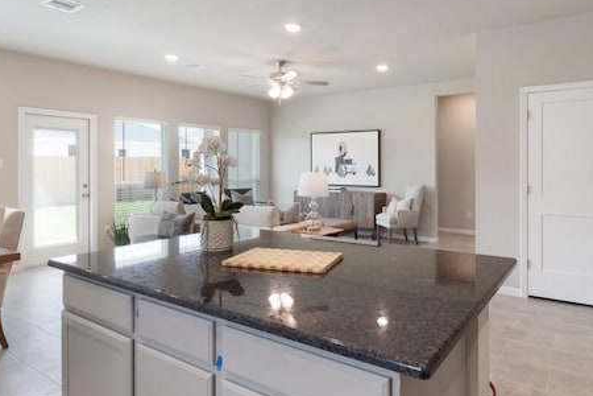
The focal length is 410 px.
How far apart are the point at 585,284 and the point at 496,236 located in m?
0.89

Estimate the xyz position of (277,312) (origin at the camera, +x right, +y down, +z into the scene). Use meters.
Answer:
(-0.05, 0.32, 1.16)

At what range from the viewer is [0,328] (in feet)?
10.4

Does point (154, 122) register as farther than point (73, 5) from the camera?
Yes

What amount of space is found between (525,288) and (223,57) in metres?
4.48

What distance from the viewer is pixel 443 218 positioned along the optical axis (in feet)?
26.2

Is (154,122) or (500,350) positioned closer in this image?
(500,350)

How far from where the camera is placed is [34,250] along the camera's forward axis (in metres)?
5.73

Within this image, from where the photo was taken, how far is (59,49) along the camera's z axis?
17.3ft

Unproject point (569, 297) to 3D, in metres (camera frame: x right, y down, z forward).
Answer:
(2.58, 0.94, 3.54)

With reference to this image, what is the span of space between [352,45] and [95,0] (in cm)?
257

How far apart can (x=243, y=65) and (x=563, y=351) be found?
4.99 m

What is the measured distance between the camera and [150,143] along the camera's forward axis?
23.2ft

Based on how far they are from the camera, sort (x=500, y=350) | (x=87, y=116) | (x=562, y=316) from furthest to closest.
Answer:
1. (x=87, y=116)
2. (x=562, y=316)
3. (x=500, y=350)

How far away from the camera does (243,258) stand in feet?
5.98

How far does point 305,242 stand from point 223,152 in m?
0.64

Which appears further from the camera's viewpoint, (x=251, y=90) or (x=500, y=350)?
(x=251, y=90)

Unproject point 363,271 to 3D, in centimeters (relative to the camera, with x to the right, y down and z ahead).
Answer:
(27, 30, 162)

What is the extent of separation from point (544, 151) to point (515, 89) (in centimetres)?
67

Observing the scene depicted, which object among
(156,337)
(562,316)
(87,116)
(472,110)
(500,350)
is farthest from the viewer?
(472,110)

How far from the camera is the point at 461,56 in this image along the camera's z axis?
5.00 metres

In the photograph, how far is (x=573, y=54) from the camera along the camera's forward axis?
344 cm

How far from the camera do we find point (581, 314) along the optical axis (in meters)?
3.29
